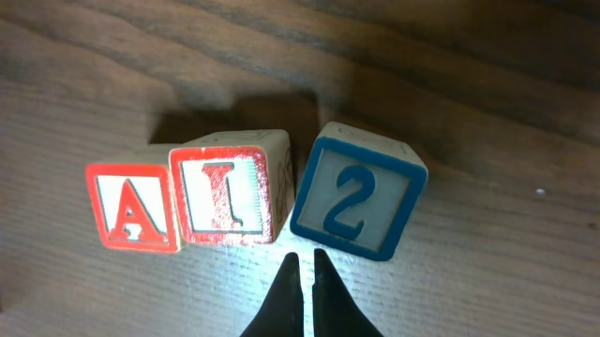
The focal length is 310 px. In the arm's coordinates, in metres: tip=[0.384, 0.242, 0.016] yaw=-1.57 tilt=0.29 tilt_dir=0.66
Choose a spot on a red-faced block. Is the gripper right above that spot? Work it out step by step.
Red-faced block: pixel (127, 178)
Going straight down, the gripper lands at: (309, 242)
Offset right in the image ≈ -0.051 m
Offset up in the image ≈ 0.032 m
Image right, in the arm's axes = (cos(yaw), sin(yaw)) = (cos(-1.57), sin(-1.57)) = (0.001, -1.000)
Image up, in the arm's axes = (-sin(yaw), cos(yaw)) = (1.000, 0.001)
Move = offset right · image right + offset up · image up = -0.051 · (0.001, -1.000) + 0.032 · (1.000, 0.001) = (0.032, 0.051) m
Target = tip + move = (0.384, 0.242) + (0.032, 0.051) = (0.416, 0.293) m
Distance to move = √(0.032² + 0.051²) = 0.060 m
Lined up (within 0.02 m)? 0.060 ≥ 0.02, so no
